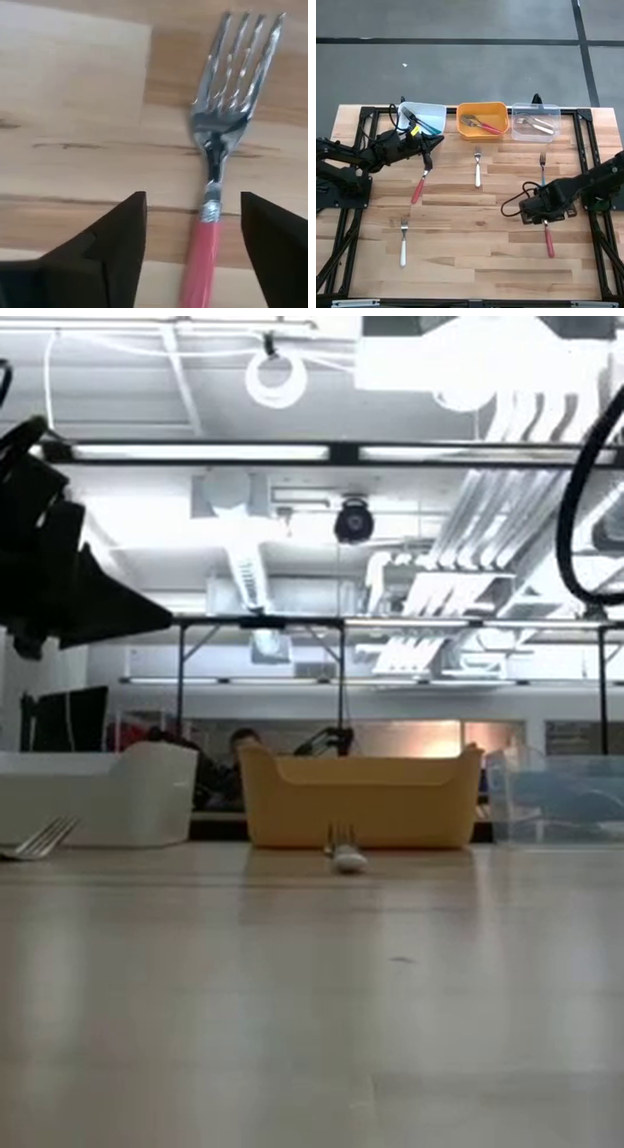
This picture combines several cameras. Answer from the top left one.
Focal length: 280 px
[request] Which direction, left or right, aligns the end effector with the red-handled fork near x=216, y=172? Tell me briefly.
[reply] The red-handled fork near x=216, y=172? right.
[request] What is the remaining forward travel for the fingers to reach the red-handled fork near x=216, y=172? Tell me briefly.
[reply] Close to 29 millimetres.
